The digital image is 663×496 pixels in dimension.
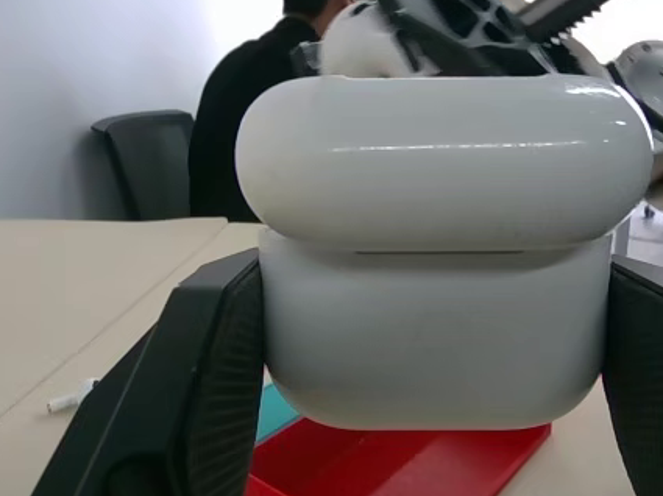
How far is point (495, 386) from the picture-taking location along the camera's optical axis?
3.37 inches

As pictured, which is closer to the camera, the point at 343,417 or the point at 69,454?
the point at 69,454

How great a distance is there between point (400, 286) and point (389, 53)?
2.48 inches

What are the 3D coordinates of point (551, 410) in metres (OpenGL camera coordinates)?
(0.031, -0.023, -0.085)

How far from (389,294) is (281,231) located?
0.056 feet

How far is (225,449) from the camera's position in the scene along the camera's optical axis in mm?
73

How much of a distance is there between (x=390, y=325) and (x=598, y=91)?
0.043m

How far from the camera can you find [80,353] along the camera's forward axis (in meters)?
0.510

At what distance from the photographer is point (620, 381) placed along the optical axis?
82mm

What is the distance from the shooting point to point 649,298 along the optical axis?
0.246 ft

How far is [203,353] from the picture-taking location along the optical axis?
0.228ft

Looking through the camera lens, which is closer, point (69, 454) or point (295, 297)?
point (69, 454)

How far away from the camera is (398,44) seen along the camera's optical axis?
5.03 inches

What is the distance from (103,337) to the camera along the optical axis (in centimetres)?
53.7

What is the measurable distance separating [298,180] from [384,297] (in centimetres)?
2.1

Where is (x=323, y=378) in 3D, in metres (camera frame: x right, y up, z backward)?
(-0.001, -0.019, -0.091)

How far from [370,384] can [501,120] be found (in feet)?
0.136

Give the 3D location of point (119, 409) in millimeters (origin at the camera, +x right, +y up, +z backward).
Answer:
(-22, -17, -66)

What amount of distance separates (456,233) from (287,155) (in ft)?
0.078

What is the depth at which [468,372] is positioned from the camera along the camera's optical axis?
8.6 centimetres
